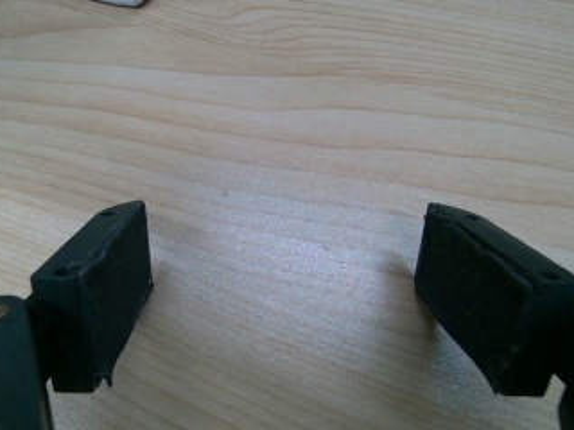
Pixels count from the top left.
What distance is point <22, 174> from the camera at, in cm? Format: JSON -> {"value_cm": 11.3}
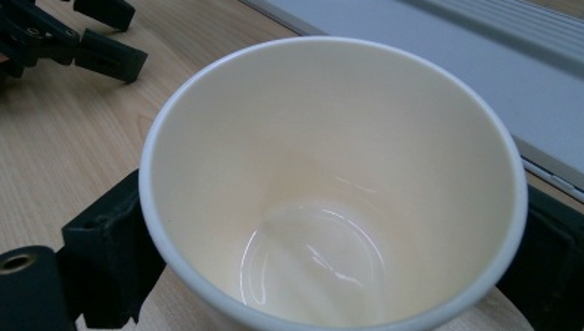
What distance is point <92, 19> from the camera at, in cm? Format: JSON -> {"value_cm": 28.6}
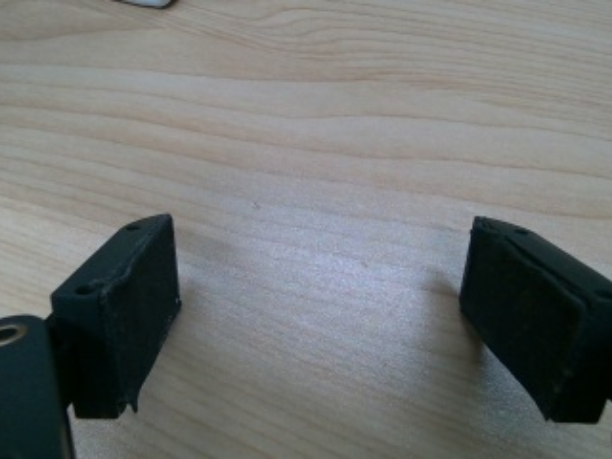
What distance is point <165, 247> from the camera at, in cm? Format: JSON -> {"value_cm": 8.3}
